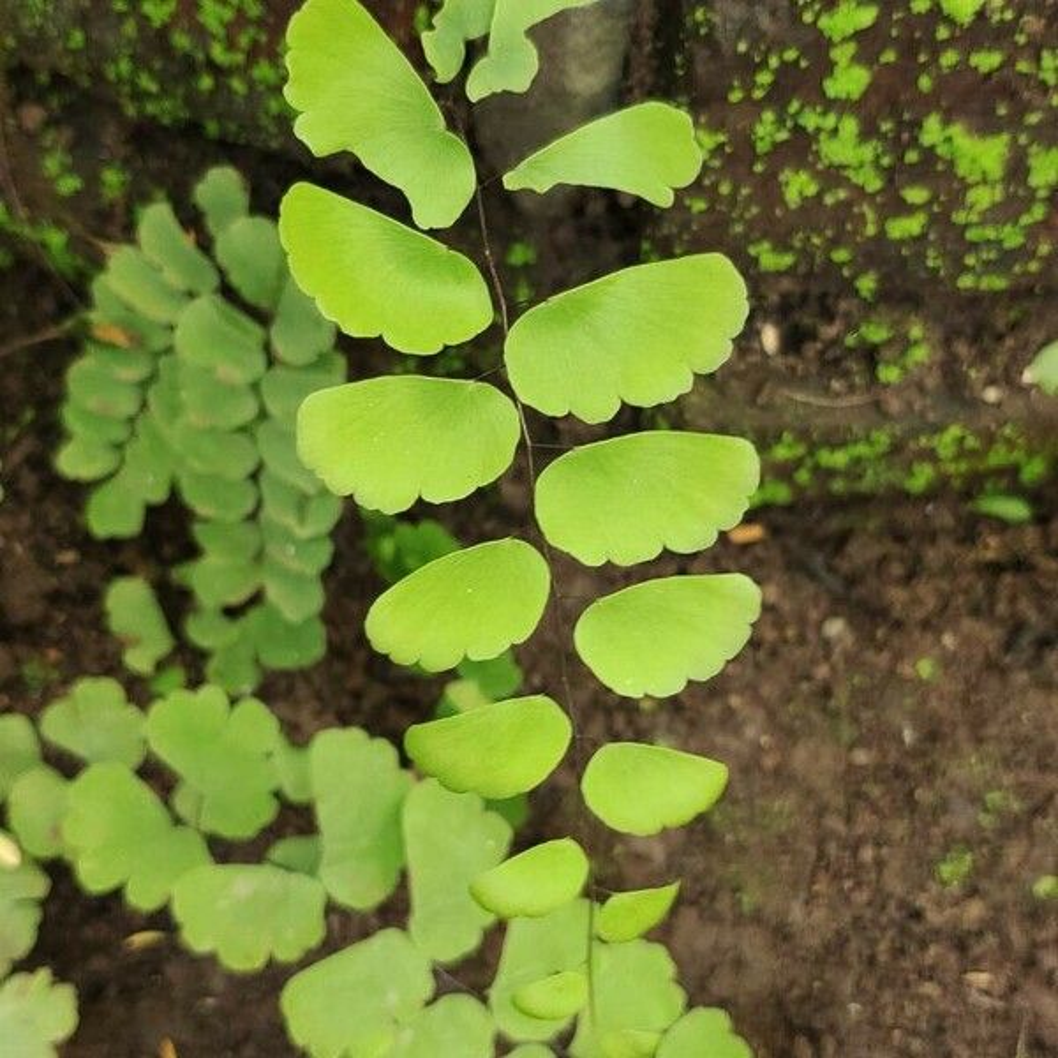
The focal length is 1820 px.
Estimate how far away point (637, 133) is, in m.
0.173
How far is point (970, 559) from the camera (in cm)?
24.2
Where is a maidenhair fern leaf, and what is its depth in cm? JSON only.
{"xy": [628, 337], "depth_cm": 17.2}
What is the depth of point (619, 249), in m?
0.228
